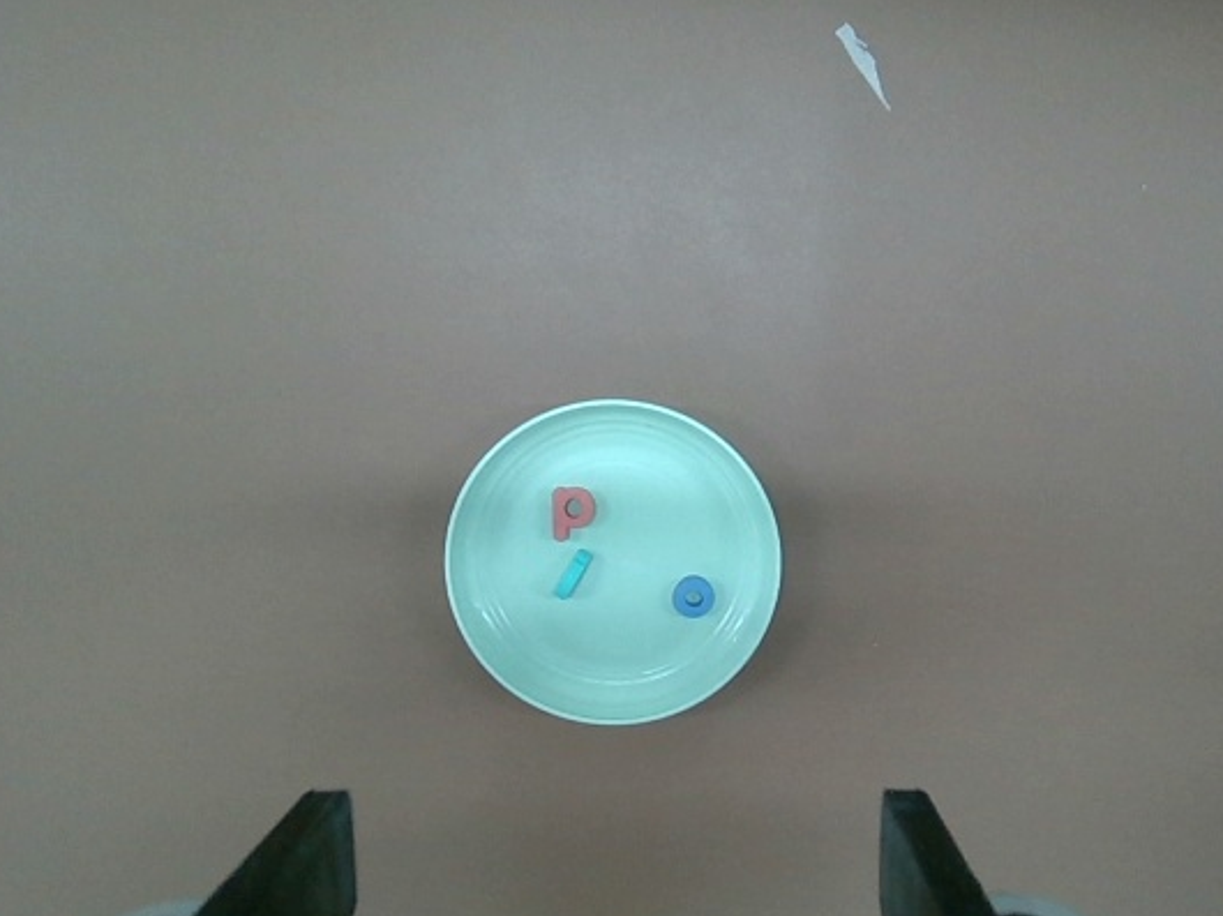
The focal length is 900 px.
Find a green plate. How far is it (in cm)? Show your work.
Location: (601, 656)
Edge pixels: (446, 561), (778, 561)
Apparent size = 778 - 446 = 332 px
Actual size ≈ 19.6 cm
Depth = focal length × actual size / apparent size = 900 × 19.6 / 332 = 53.1 cm
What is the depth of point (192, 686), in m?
0.56
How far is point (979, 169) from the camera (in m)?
0.52
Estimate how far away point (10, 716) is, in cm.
55.9
